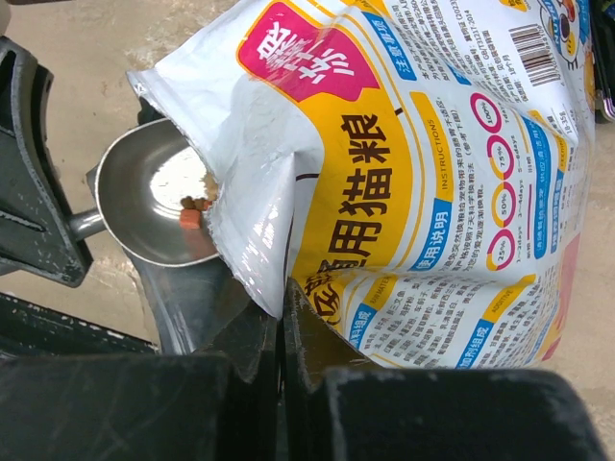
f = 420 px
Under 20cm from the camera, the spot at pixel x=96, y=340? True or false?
false

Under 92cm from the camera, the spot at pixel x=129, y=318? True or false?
true

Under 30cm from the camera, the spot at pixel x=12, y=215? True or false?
true

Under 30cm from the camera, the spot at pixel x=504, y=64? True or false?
true

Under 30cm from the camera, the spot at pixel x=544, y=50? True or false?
true

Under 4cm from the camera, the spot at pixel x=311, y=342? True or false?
false

